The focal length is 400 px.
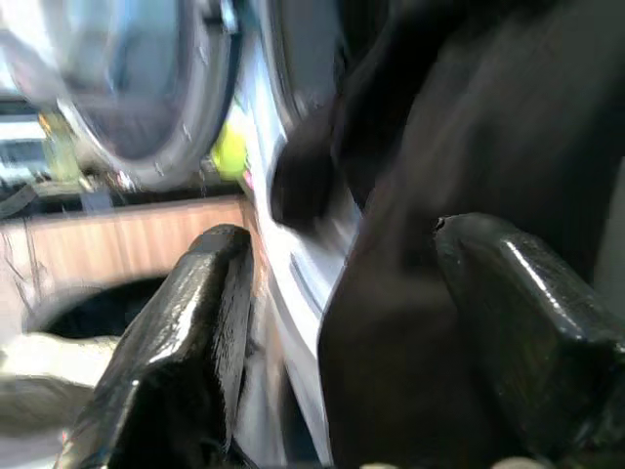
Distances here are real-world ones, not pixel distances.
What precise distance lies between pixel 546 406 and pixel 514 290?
0.064ft

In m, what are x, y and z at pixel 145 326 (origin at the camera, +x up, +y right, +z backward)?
(-0.015, -0.026, -0.061)

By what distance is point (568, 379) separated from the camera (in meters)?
0.060

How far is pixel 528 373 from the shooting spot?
6.7cm

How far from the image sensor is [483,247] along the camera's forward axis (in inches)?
3.12

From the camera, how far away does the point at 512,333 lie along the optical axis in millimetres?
70

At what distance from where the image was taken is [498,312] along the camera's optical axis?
74 mm

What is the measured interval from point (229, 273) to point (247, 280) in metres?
0.015

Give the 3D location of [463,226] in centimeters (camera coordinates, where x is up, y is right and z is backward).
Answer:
(0.1, 3.4, -8.9)

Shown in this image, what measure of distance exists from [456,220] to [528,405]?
0.136 ft

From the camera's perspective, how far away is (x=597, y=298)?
0.064 m

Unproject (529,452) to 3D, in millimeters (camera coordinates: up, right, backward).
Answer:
(-39, 38, -68)

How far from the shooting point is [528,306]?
0.217 feet

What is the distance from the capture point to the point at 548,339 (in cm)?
6.2

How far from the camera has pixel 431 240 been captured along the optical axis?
0.355ft
